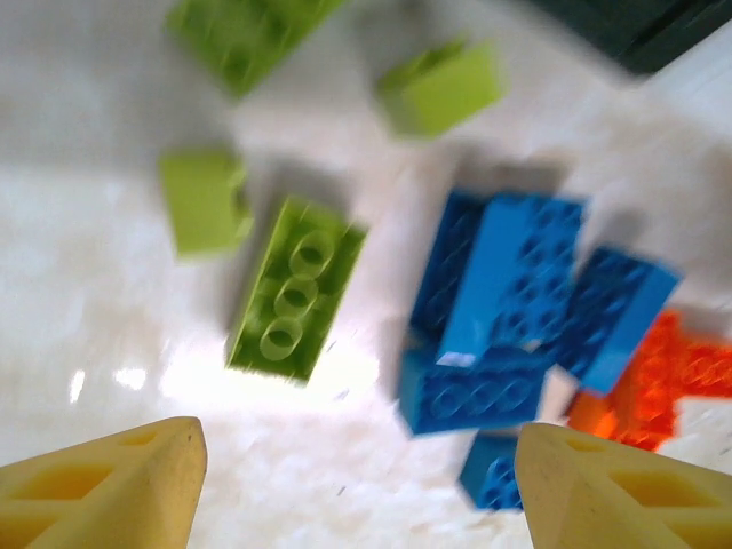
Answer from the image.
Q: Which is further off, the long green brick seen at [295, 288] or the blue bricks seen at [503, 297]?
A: The blue bricks
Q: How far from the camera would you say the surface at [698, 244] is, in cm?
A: Approximately 23.5 centimetres
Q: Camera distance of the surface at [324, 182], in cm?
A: Approximately 17.1 centimetres
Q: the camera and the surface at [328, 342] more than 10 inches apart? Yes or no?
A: No
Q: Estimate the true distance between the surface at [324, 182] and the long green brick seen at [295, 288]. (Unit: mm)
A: Approximately 42 millimetres
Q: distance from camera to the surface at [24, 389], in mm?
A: Approximately 163 millimetres
